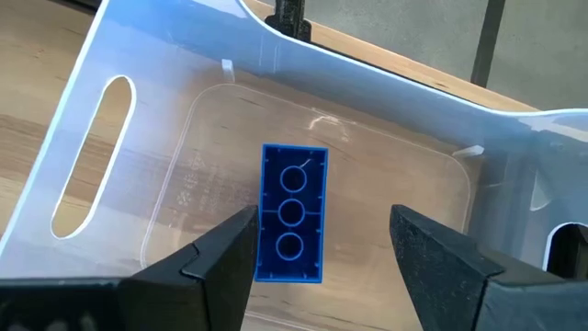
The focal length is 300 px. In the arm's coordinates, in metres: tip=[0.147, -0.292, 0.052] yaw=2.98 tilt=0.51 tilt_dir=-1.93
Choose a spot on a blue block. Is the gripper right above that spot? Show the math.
Blue block: pixel (292, 189)
Spot straight below the gripper: (312, 216)
Error right in the image ≈ -0.009 m
Error up in the image ≈ 0.013 m
Image right, in the arm's axes = (cos(yaw), sin(yaw)) = (cos(2.98), sin(2.98)) = (-0.987, 0.161)
Image up, in the arm's axes = (-sin(yaw), cos(yaw)) = (-0.161, -0.987)
Move = error right × image right + error up × image up = -0.009 × (-0.987, 0.161) + 0.013 × (-0.161, -0.987) = (0.007, -0.014) m
Goal = tip + move = (0.147, -0.292) + (0.007, -0.014) = (0.154, -0.306) m
Length of the move = √(0.007² + (-0.014)²) = 0.016 m
Lined up (within 0.02 m)? 0.016 < 0.02, so yes
